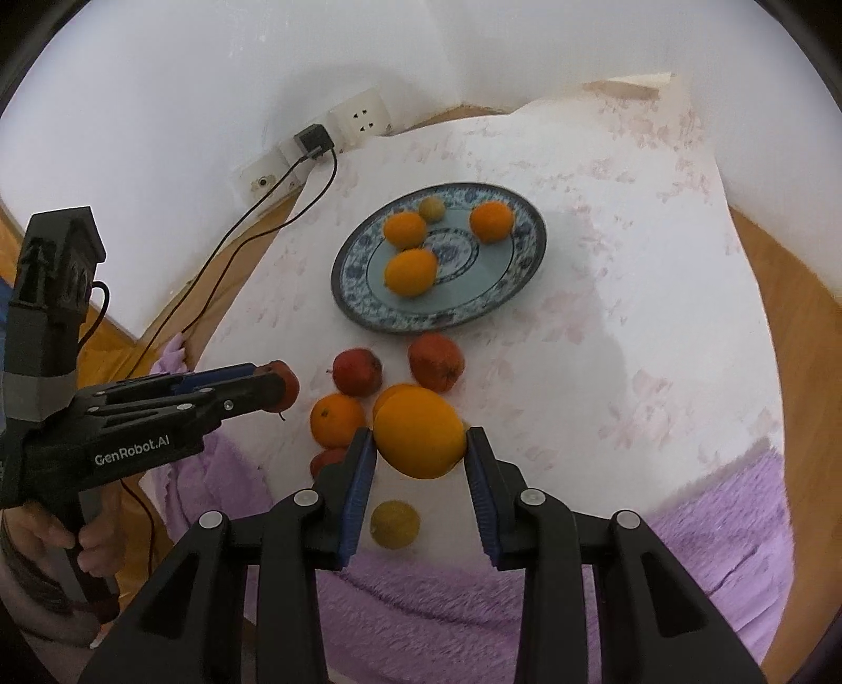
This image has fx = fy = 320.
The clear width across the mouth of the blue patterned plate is 16 cm.
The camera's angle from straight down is 38 degrees.
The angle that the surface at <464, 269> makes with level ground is 1 degree.
